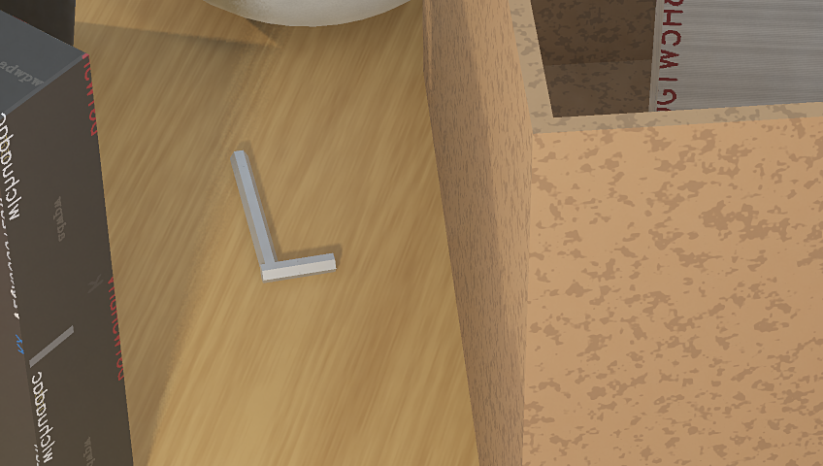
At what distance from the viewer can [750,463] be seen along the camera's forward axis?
0.73 m

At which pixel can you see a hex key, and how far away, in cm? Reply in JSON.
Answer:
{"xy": [263, 234], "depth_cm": 93.7}

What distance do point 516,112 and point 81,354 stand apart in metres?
0.18

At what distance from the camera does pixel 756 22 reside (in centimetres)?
86.1

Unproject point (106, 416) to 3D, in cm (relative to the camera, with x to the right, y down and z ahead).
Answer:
(-9.2, 5.5, 81.6)

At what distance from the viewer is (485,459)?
0.84 metres

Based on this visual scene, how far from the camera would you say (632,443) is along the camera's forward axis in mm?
720

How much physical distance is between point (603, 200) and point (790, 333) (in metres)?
0.07

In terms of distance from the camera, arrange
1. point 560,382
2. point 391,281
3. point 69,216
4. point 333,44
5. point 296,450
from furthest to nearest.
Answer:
point 333,44, point 391,281, point 296,450, point 69,216, point 560,382

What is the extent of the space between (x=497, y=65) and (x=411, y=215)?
235mm

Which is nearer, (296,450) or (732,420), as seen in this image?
(732,420)

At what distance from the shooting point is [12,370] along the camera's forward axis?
30.55 inches

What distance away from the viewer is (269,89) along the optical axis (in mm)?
1005

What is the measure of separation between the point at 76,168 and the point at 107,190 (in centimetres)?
21.5

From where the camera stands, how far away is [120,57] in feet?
3.35

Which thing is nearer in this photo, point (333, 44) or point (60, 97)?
point (60, 97)

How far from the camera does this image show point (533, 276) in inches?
26.61

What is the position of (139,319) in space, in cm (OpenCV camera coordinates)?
(-9.2, 2.9, 91.4)
